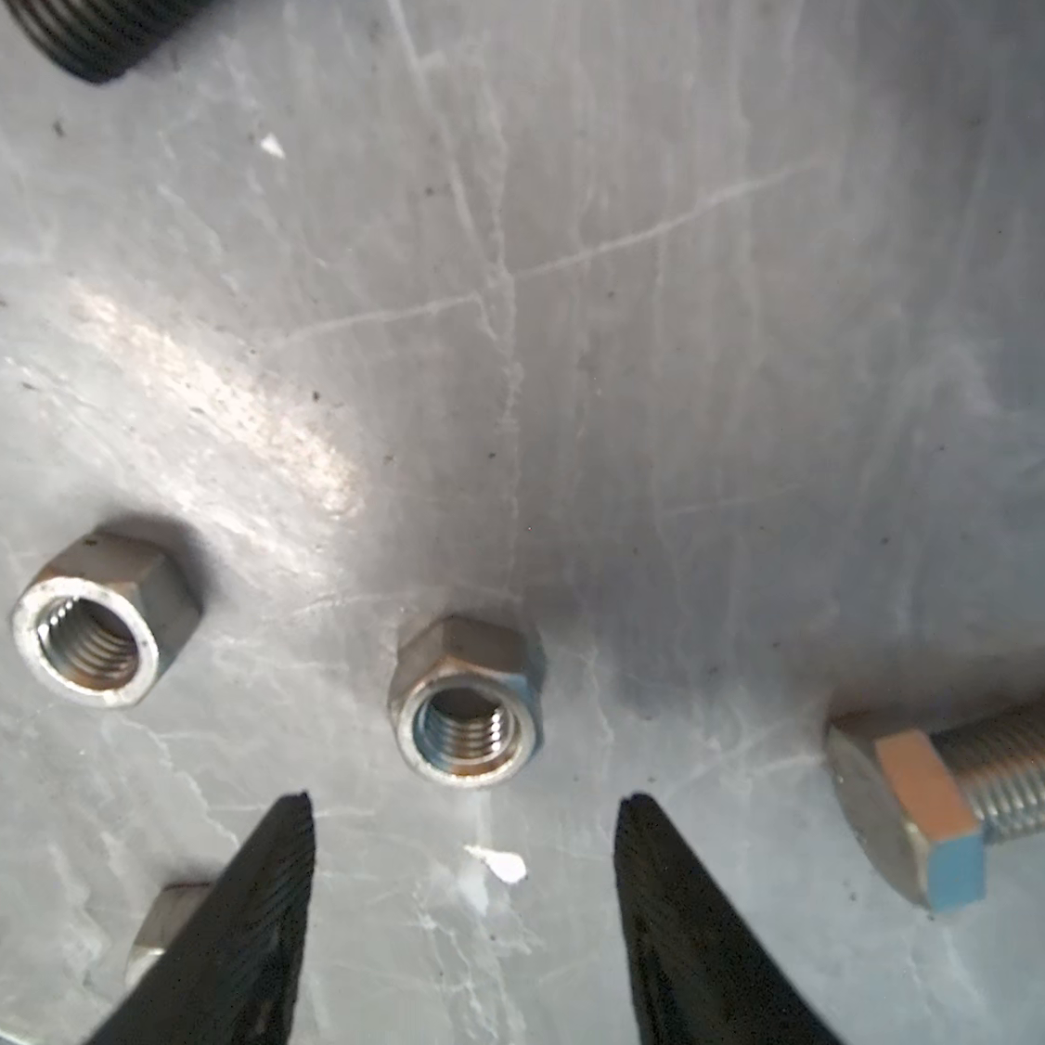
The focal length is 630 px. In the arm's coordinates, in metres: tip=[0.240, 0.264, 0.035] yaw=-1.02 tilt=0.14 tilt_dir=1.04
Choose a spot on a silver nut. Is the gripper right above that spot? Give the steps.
Silver nut: pixel (468, 707)
Going straight down, the gripper lands at: (460, 770)
Gap right in the picture ≈ 0.001 m
Gap up in the picture ≈ 0.007 m
Picture right, in the arm's axes = (cos(yaw), sin(yaw)) = (cos(-1.02), sin(-1.02)) = (0.523, -0.852)
Picture up, in the arm's axes = (-sin(yaw), cos(yaw)) = (0.852, 0.523)
Move = gap right · picture right + gap up · picture up = 0.001 · (0.523, -0.852) + 0.007 · (0.852, 0.523) = (0.006, 0.003) m
Goal = tip + move = (0.240, 0.264) + (0.006, 0.003) = (0.246, 0.267) m
Distance to move = √(0.006² + 0.003²) = 0.007 m
Lined up (within 0.02 m)? 0.007 < 0.02, so yes
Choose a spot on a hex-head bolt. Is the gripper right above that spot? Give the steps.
Hex-head bolt: pixel (1020, 779)
Going straight down, the gripper lands at: (460, 770)
Gap right in the picture ≈ 0.087 m
Gap up in the picture ≈ 0.004 m
Picture right, in the arm's axes = (cos(yaw), sin(yaw)) = (cos(-1.02), sin(-1.02)) = (0.523, -0.852)
Picture up, in the arm's axes = (-sin(yaw), cos(yaw)) = (0.852, 0.523)
Move = gap right · picture right + gap up · picture up = 0.087 · (0.523, -0.852) + 0.004 · (0.852, 0.523) = (0.049, -0.072) m
Goal = tip + move = (0.240, 0.264) + (0.049, -0.072) = (0.289, 0.192) m
Distance to move = √(0.049² + (-0.072)²) = 0.087 m
Lined up (within 0.02 m)? 0.087 ≥ 0.02, so no
